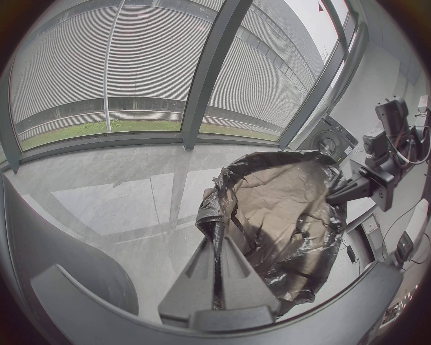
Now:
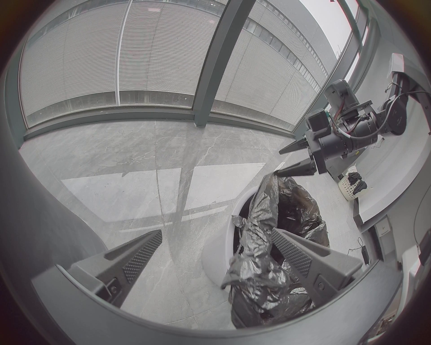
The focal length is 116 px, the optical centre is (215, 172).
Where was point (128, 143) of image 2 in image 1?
[125, 174]
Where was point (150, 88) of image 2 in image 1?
[140, 115]
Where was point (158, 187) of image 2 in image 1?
[157, 215]
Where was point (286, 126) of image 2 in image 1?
[271, 137]
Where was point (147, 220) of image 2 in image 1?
[152, 244]
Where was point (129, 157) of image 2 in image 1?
[128, 188]
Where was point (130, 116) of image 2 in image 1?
[123, 143]
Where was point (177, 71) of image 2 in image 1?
[165, 98]
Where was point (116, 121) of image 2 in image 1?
[110, 148]
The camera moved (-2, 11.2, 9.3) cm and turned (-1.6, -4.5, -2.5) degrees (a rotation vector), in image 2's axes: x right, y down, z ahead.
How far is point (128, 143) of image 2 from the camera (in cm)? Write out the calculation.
In image 1: (125, 174)
Lens distortion: too large to triangulate
Depth ~ 46.9 cm
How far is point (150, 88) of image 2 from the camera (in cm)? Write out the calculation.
In image 1: (140, 115)
Lens distortion: too large to triangulate
Depth ~ 56.7 cm
